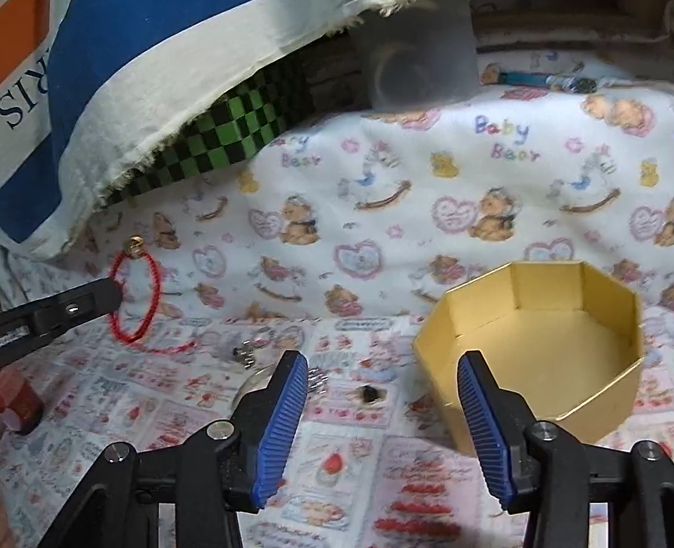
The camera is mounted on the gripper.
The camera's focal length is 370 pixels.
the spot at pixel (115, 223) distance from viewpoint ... 12.5 inches.
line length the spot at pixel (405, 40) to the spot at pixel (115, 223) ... 12.0 inches.
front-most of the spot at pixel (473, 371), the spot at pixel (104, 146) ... The spot at pixel (473, 371).
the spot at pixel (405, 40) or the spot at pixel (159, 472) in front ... The spot at pixel (159, 472).
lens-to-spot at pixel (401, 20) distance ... 7.0 inches.
